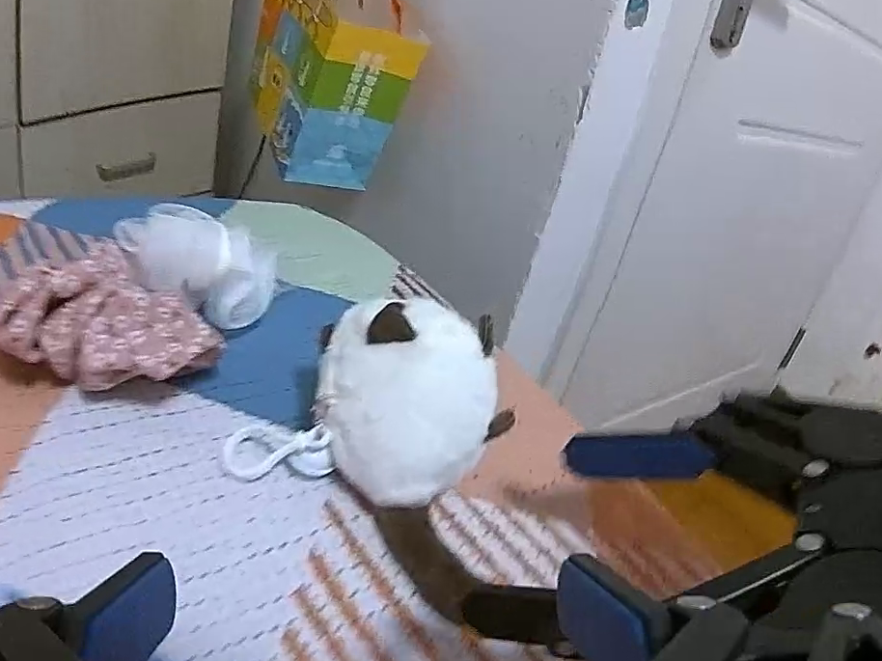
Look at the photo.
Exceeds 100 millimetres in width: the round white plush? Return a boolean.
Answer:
False
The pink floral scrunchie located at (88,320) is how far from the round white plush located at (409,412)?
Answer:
132 millimetres
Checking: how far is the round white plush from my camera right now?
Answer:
267 millimetres
